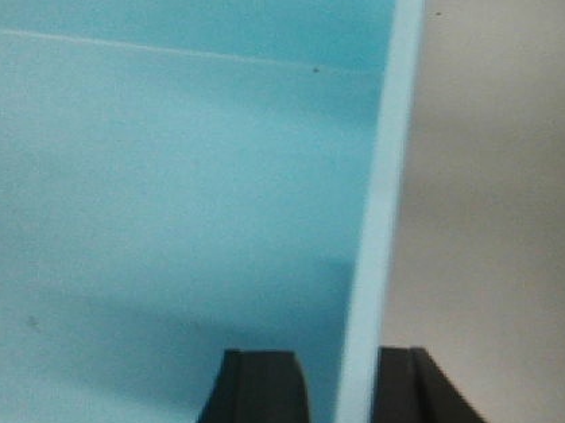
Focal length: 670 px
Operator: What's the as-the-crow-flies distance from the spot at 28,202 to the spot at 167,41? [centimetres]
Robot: around 6.4 centimetres
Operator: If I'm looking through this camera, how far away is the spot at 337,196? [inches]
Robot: around 8.1 inches
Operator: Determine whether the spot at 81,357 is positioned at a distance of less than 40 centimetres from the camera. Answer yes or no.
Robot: yes
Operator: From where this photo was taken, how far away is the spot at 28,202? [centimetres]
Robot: around 20.4 centimetres
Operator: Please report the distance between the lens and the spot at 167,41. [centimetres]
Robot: around 20.8 centimetres
